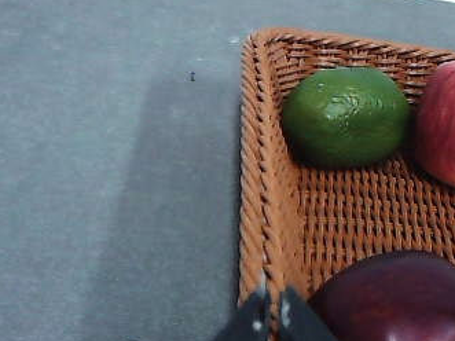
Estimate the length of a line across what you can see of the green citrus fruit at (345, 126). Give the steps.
Actual span ≈ 5.6 cm
Edge pixels: (345, 68), (345, 167)
Span in pixels = 167 − 68 = 99 px
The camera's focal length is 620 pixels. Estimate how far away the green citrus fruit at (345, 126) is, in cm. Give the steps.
Depth = focal length × actual span / span in pixels = 620 × 5.6 / 99 = 35.1 cm
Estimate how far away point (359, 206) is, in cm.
34.4
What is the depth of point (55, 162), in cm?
35.1
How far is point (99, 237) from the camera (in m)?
0.31
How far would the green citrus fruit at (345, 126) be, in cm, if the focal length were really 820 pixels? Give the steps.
Depth = focal length × actual span / span in pixels = 820 × 5.6 / 99 = 46.4 cm
